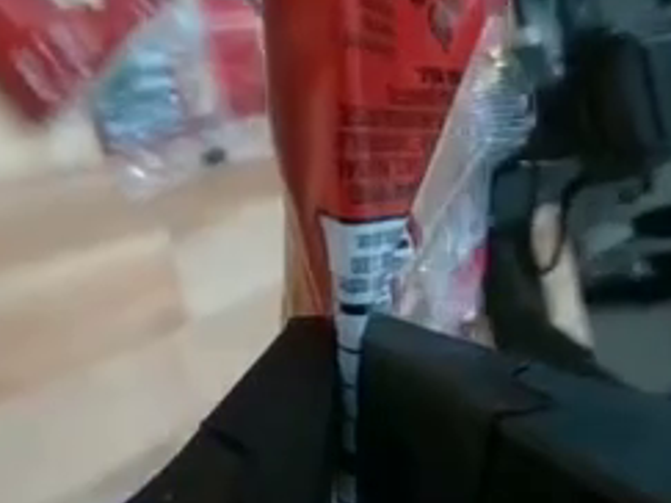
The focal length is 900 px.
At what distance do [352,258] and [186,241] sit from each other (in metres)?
0.322

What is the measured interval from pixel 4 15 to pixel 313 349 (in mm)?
281

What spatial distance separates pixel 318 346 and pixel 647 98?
1.721 ft

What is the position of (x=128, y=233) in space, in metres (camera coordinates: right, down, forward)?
(-0.091, -0.008, 0.384)

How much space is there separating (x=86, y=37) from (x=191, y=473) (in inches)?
12.89

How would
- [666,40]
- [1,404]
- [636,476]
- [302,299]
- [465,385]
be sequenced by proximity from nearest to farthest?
[636,476]
[465,385]
[302,299]
[1,404]
[666,40]

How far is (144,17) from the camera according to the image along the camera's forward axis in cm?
40.0

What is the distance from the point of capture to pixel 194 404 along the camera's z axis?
40.3 cm

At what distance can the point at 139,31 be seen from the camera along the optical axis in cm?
39.6

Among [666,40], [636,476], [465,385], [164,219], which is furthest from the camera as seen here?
[666,40]

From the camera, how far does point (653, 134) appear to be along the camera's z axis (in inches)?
22.46

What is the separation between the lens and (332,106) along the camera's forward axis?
0.325 ft

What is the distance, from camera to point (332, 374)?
0.291 ft

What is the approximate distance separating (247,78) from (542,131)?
9.52 inches

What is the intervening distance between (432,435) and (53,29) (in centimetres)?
31.4

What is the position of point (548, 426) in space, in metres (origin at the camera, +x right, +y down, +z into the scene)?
(0.015, 0.012, 0.065)

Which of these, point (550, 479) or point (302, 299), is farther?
point (302, 299)

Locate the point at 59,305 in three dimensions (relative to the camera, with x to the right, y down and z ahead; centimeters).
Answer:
(-11.0, 2.1, 34.6)

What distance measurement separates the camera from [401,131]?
108mm

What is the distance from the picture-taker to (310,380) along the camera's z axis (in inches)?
3.38

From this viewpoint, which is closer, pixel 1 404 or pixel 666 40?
pixel 1 404

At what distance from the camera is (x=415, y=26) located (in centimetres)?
11.2

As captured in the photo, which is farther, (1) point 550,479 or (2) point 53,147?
(2) point 53,147
